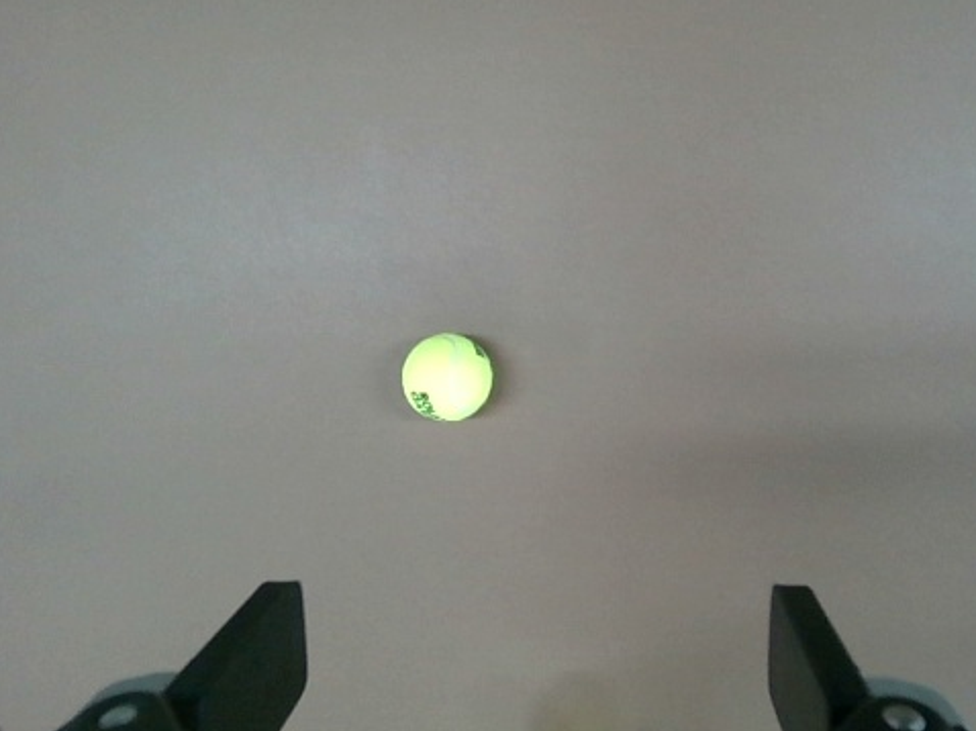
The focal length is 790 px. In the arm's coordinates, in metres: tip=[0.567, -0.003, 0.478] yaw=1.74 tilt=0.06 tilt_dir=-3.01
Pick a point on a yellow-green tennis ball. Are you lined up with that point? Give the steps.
Yellow-green tennis ball: pixel (446, 372)
Going straight down, the gripper lands at: (573, 391)
Error right in the image: about -0.094 m
Error up in the image: about 0.022 m
Image right, in the arm's axes = (cos(yaw), sin(yaw)) = (cos(1.74), sin(1.74)) = (-0.168, 0.986)
Image up, in the arm's axes = (-sin(yaw), cos(yaw)) = (-0.986, -0.168)
Move = error right * image right + error up * image up = -0.094 * (-0.168, 0.986) + 0.022 * (-0.986, -0.168) = (-0.006, -0.096) m
Target = tip + move = (0.567, -0.003) + (-0.006, -0.096) = (0.561, -0.099) m
Length of the move = sqrt((-0.006)^2 + (-0.096)^2) = 0.096 m
Lined up (within 0.02 m)? 0.096 >= 0.02, so no
